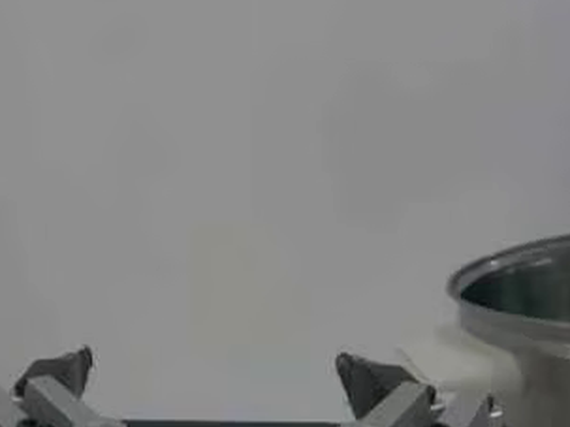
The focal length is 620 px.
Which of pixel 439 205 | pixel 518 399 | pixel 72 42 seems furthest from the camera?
pixel 439 205

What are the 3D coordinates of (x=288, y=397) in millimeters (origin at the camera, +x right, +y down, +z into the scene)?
(2, 211, 718)

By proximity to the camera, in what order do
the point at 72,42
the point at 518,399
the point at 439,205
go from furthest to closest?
the point at 439,205 → the point at 72,42 → the point at 518,399

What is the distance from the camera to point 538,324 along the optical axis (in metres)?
0.320

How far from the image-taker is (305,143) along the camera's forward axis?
0.693 m

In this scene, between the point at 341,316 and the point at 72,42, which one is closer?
the point at 72,42

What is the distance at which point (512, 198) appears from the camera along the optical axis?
2.369ft

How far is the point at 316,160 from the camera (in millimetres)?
696

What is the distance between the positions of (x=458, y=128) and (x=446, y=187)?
0.064m

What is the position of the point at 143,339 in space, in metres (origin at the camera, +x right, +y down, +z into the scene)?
(-0.162, 0.144, 0.695)

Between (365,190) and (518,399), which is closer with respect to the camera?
(518,399)

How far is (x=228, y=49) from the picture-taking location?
26.50 inches

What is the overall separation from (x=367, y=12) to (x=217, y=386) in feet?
1.470

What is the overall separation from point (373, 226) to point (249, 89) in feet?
0.672

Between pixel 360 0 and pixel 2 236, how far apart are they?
18.65 inches

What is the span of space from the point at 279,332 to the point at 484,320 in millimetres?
379

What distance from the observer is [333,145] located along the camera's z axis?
2.284 ft

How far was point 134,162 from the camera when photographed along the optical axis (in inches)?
26.54

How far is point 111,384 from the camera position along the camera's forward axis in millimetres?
696

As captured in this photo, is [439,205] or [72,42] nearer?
[72,42]

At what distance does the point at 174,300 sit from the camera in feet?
2.277

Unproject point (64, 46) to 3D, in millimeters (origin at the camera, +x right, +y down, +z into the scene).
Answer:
(-242, -184, 653)

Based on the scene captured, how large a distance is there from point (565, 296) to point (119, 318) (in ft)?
1.458
